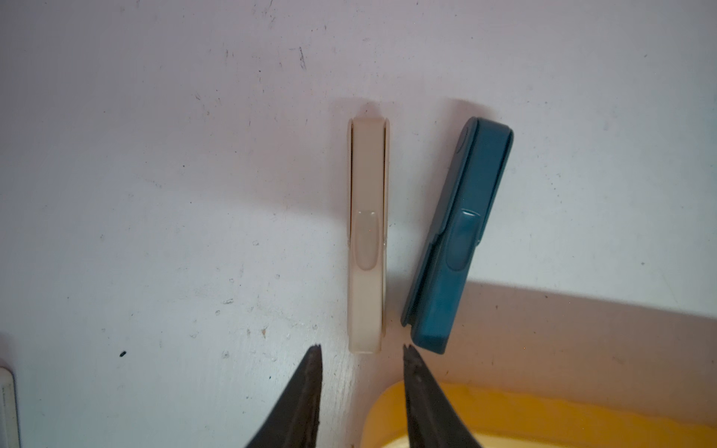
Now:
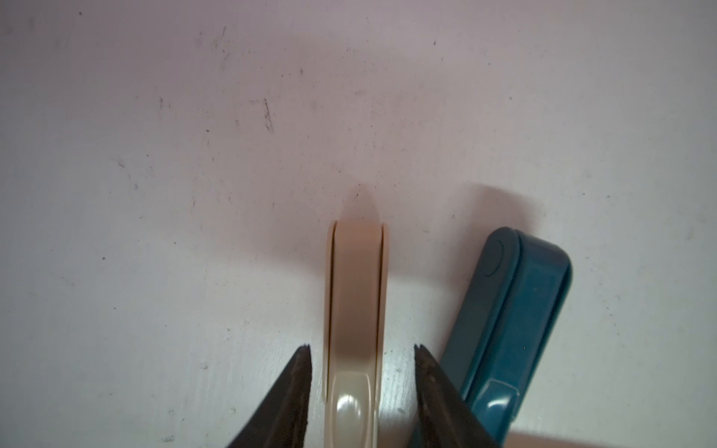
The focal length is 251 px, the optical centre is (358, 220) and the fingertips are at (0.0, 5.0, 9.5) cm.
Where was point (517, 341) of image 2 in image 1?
[478, 182]
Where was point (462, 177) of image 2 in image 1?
[440, 94]
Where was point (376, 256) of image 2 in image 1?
[381, 137]
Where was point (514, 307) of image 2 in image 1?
[474, 161]
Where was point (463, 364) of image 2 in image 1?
[443, 209]
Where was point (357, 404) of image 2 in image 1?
[370, 230]
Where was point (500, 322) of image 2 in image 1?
[465, 172]
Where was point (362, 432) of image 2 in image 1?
[374, 253]
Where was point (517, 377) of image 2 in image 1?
[479, 207]
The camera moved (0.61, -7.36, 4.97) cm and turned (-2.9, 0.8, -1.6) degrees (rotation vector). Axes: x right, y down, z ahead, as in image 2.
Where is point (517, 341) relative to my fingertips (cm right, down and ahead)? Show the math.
Match in image 1: (478, 182)
Lens distortion: small
With the camera's turn undone = (478, 182) rotated by (2.9, -0.8, 1.6) degrees = (476, 173)
Disparity in y = 173 - 341 = -168 px
Pixels from centre = 173 - 220 = -47 px
Depth = (focal length × move down - pixels from centre × move ahead) / disparity = (251 × (-7.36) - (-47) × 4.97) / (-168) = (-1847.36 - (-233.59)) / (-168) = -1613.77 / (-168) = 9.6 cm
Right of the camera ≈ 6.1 cm
Down from the camera ≈ 4.4 cm
From the fingertips = (right, down, depth) - fingertips = (6.1, 4.4, 9.6) - (0.0, 5.0, 9.5) = (6.1, -0.6, 0.1) cm
Between the fingers? no
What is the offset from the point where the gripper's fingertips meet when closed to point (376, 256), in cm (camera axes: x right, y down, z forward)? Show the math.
Match in image 1: (381, 137)
Lens distortion: small
With the camera's turn undone = (381, 137) rotated by (2.9, -0.8, 1.6) degrees = (380, 123)
Disparity in y = 123 - 256 = -133 px
Pixels from centre = 123 - 220 = -97 px
Depth = (focal length × move down - pixels from centre × move ahead) / disparity = (251 × (-7.36) - (-97) × 4.97) / (-133) = (-1847.36 - (-482.09)) / (-133) = -1365.27 / (-133) = 10.3 cm
Right of the camera = (x - centre x) × depth / focal length = (376 - 358) × 10.3 / 251 = 0.7 cm
Down from the camera = (y - centre y) × depth / focal length = (256 - 220) × 10.3 / 251 = 1.5 cm
From the fingertips = (right, down, depth) - fingertips = (0.7, 1.5, 10.3) - (0.0, 5.0, 9.5) = (0.7, -3.5, 0.8) cm
Between the fingers? no
